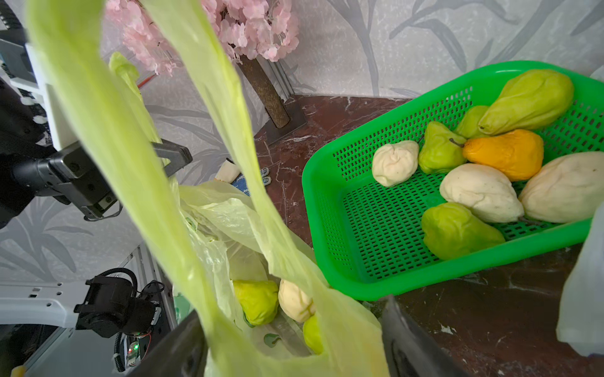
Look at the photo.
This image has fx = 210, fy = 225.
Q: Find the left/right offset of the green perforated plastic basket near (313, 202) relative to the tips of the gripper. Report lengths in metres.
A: 0.03 m to the right or so.
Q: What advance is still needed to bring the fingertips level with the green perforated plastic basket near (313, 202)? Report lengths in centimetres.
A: Approximately 24 cm.
